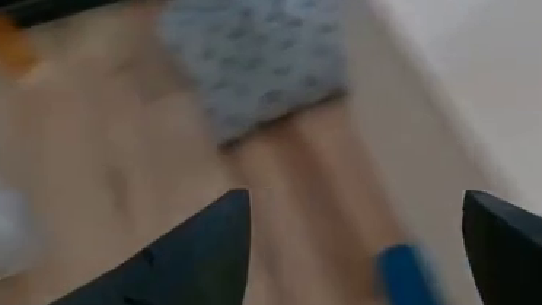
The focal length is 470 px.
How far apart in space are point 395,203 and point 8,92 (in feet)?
1.394

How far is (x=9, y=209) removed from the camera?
0.394 meters

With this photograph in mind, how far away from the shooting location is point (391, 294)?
35.0 centimetres

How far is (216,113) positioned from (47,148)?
0.575ft

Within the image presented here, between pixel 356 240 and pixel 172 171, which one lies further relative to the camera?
pixel 172 171

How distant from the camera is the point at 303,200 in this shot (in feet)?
1.368

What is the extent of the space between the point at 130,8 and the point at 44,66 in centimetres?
12.0

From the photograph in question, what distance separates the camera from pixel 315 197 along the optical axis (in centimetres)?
41.6

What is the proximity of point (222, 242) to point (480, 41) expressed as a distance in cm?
43.1

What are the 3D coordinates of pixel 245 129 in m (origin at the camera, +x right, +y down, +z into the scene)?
(-0.023, -0.022, 0.446)

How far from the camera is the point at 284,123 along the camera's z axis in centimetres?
46.3

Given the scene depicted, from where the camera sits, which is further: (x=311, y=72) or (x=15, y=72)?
(x=15, y=72)

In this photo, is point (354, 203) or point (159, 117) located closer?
point (354, 203)

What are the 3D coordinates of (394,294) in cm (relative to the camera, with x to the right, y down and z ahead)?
(9.2, 10.5, 34.8)

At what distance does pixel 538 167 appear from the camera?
398 mm

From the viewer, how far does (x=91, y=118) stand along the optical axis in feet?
1.626

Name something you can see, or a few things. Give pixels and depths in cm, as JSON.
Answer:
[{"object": "block", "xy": [420, 301], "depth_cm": 33.5}]

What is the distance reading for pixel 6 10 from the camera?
57.8cm
